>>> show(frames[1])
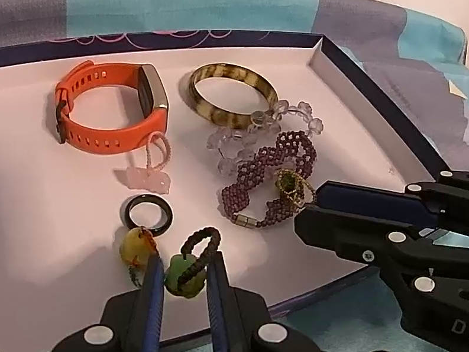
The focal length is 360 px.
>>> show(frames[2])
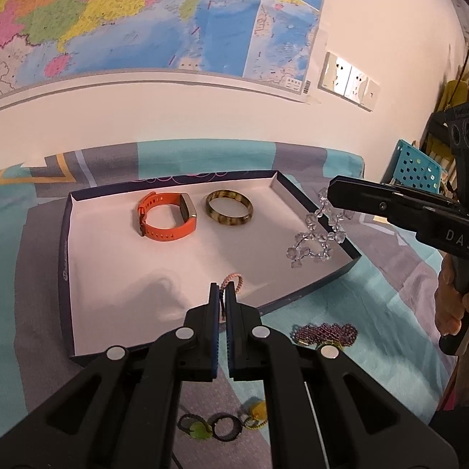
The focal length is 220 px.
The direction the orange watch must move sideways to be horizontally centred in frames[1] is right.
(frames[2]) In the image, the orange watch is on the left.
